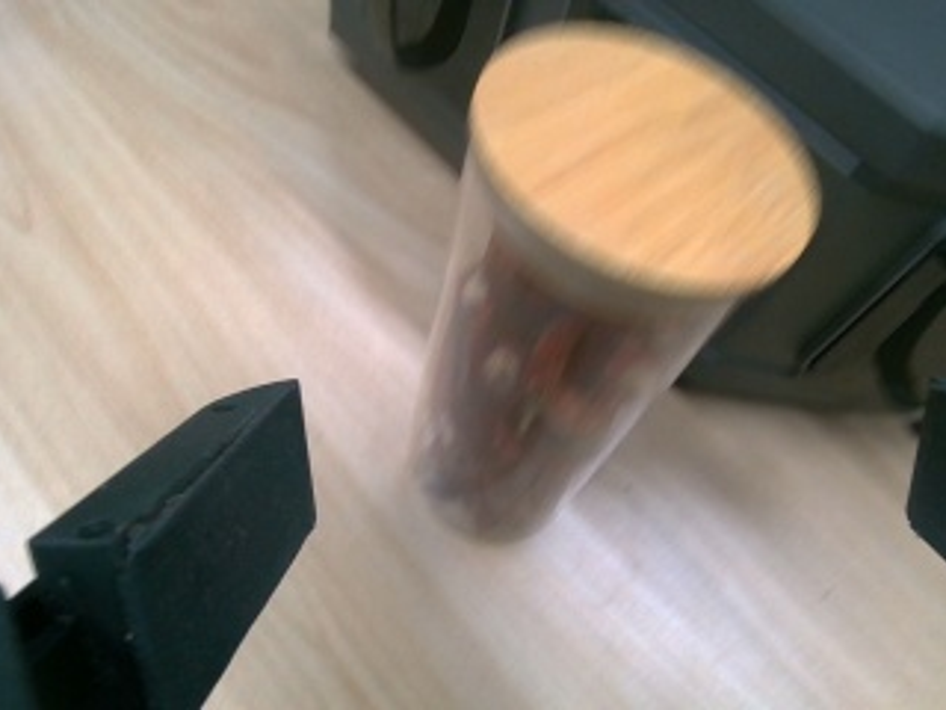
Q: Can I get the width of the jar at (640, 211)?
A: 6.6cm
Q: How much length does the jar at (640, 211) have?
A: 11.5cm
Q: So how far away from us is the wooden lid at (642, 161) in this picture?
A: 12.8cm
